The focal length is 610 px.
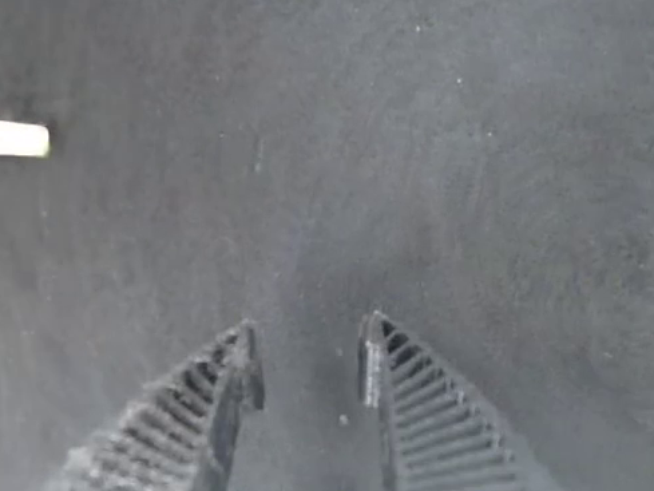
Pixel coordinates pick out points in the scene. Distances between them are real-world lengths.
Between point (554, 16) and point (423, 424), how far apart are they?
99 millimetres

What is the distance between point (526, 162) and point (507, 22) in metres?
0.032

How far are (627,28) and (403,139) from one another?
0.185ft

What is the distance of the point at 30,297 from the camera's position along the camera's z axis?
140 mm

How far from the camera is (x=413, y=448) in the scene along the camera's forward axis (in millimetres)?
93

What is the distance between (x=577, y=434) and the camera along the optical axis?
0.139 metres

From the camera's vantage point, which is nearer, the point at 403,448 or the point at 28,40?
the point at 403,448

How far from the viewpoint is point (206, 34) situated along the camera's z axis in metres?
0.142

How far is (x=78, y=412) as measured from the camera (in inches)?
5.50

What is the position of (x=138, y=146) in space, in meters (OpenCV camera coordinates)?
(-0.044, -0.023, 0.141)

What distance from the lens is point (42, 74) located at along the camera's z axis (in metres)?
0.142

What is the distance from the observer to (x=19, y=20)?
0.468 feet

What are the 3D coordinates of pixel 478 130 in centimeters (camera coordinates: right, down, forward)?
(3.5, -2.6, 14.1)

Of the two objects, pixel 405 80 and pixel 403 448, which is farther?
pixel 405 80

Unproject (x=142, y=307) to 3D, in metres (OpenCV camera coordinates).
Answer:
(-0.043, 0.014, 0.140)

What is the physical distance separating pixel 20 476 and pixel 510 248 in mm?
125

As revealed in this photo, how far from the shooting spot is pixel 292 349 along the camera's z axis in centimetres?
14.0

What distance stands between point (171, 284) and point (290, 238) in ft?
0.098

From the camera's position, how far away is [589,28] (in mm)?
142

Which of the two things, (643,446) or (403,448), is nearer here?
(403,448)

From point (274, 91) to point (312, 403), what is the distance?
0.073 meters
